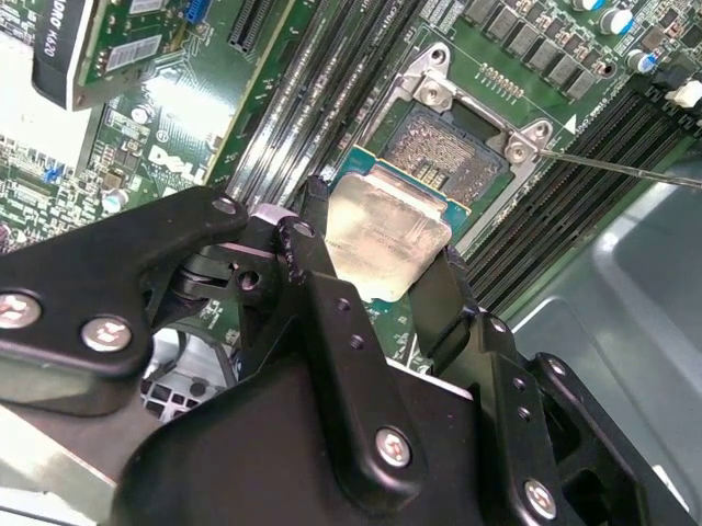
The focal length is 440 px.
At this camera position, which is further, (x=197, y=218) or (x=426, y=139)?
(x=426, y=139)

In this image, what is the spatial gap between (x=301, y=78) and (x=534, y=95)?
0.095 meters

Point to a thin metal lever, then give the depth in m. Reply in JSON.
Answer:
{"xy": [613, 168], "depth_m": 0.150}

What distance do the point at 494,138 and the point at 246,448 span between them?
6.58 inches

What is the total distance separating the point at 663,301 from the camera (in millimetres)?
176

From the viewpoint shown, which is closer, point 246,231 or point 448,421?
point 448,421

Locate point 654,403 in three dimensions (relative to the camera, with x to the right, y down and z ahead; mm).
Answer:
(113, 53, 160)

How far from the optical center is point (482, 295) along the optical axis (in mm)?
233

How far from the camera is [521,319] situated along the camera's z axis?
0.783ft

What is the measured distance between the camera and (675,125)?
0.590 ft

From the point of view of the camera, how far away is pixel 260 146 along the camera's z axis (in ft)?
0.614

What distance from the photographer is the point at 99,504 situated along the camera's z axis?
0.054 m

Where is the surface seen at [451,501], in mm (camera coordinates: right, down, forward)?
(16, 37, 67)

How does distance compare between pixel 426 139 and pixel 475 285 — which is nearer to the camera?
pixel 426 139

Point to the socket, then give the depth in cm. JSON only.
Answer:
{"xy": [455, 143], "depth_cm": 18.6}

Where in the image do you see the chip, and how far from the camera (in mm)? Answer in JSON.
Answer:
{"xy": [389, 225], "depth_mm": 142}

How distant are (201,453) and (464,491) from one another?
0.042 m

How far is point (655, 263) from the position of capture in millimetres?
187

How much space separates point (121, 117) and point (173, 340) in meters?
0.142

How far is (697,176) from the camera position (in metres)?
0.187
